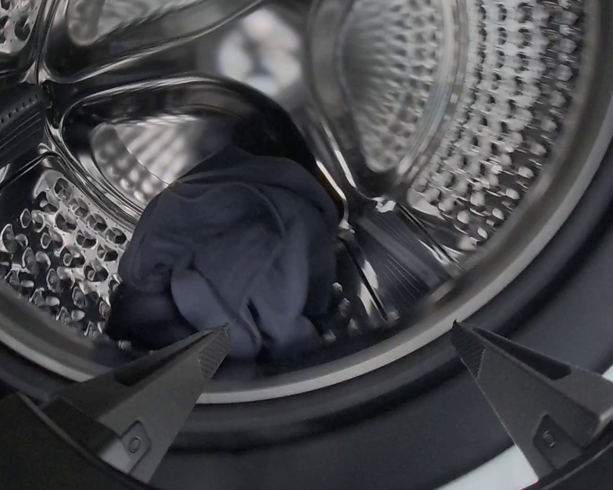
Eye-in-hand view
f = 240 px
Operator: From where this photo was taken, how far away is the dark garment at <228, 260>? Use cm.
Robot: 14.1cm
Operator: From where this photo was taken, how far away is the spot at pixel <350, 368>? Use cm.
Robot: 12.2cm
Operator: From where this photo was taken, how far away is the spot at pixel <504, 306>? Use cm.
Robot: 10.0cm
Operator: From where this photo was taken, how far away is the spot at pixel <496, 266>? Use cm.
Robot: 11.1cm
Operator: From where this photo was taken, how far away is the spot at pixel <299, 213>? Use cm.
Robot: 15.5cm
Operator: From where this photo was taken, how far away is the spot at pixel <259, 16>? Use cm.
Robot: 14.7cm
